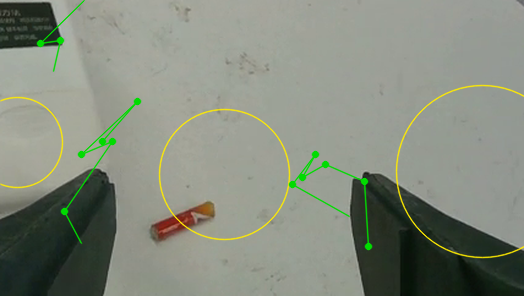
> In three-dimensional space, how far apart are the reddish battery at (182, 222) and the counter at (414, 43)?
~31.1 cm
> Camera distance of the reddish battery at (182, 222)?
~33.9 cm
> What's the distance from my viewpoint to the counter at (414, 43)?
~52.4 cm
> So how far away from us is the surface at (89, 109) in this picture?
~18.6 cm
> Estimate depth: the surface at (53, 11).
~18.7 cm
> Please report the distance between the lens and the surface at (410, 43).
~52.1 cm
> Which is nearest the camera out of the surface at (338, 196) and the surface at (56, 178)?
The surface at (56, 178)
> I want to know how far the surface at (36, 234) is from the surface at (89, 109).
~9.7 cm
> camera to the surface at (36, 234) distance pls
~9.6 cm
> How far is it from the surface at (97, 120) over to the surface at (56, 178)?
~2.6 cm
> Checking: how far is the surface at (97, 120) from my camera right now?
~18.7 cm
